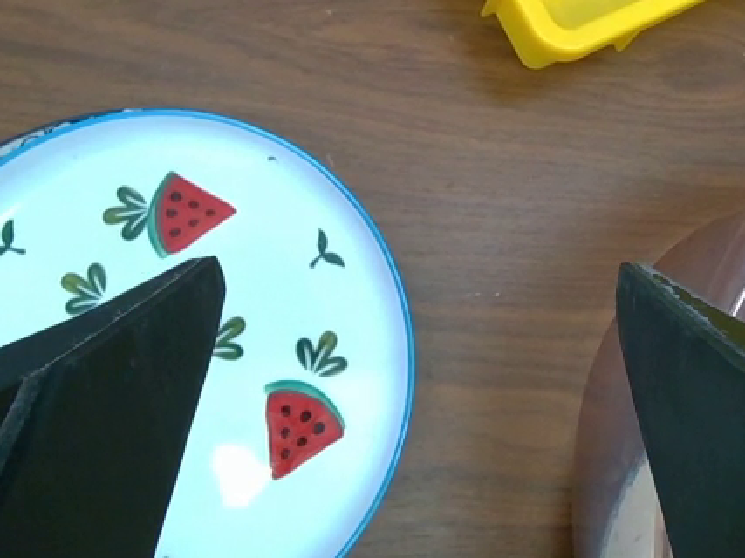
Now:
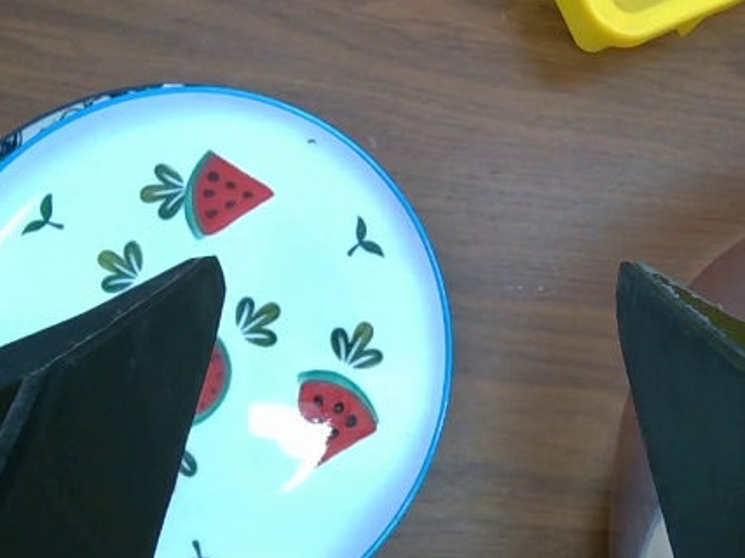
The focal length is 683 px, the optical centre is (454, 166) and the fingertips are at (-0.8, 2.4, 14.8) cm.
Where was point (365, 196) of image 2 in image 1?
[325, 209]
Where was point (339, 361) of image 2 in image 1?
[304, 370]
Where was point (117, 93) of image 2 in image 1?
[77, 119]
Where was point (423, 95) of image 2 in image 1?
[377, 113]
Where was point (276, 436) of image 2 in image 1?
[244, 448]
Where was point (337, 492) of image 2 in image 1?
[305, 499]
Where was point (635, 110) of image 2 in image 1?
[579, 122]
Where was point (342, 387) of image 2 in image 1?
[309, 396]
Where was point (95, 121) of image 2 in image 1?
[55, 146]
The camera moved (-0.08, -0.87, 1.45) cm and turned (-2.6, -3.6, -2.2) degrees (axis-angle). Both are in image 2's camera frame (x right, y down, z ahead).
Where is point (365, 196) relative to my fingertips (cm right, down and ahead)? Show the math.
Same point in image 1: (325, 209)
Lens distortion: small
Corrected for the turn = (325, 209) rotated by (2.6, 3.6, 2.2) degrees = (368, 174)
Disparity in y = 174 - 196 = -22 px
Pixels from centre = 174 - 166 = 8 px
Depth = (focal length * move down - pixels from centre * move ahead) / disparity = (683 * (-0.87) - 8 * 1.45) / (-22) = (-594.21 - 11.6) / (-22) = -605.81 / (-22) = 27.5 cm
Right of the camera = (x - centre x) * depth / focal length = (365 - 454) * 27.5 / 683 = -3.6 cm
Down from the camera = (y - centre y) * depth / focal length = (196 - 166) * 27.5 / 683 = 1.2 cm
From the fingertips = (right, down, depth) - fingertips = (-3.6, 1.2, 27.5) - (-0.8, 2.4, 14.8) = (-2.8, -1.2, 12.7) cm
Between the fingers? no
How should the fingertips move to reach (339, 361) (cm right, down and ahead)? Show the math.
Same point in image 1: (304, 370)
Lens distortion: small
Corrected for the turn = (304, 370) rotated by (2.6, 3.6, 2.2) degrees = (343, 330)
Disparity in y = 330 - 361 = -31 px
Pixels from centre = 330 - 166 = 164 px
Depth = (focal length * move down - pixels from centre * move ahead) / disparity = (683 * (-0.87) - 164 * 1.45) / (-31) = (-594.21 - 237.8) / (-31) = -832.01 / (-31) = 26.8 cm
Right of the camera = (x - centre x) * depth / focal length = (339 - 454) * 26.8 / 683 = -4.5 cm
Down from the camera = (y - centre y) * depth / focal length = (361 - 166) * 26.8 / 683 = 7.7 cm
From the fingertips = (right, down, depth) - fingertips = (-4.5, 7.7, 26.8) - (-0.8, 2.4, 14.8) = (-3.7, 5.3, 12.0) cm
Between the fingers? no
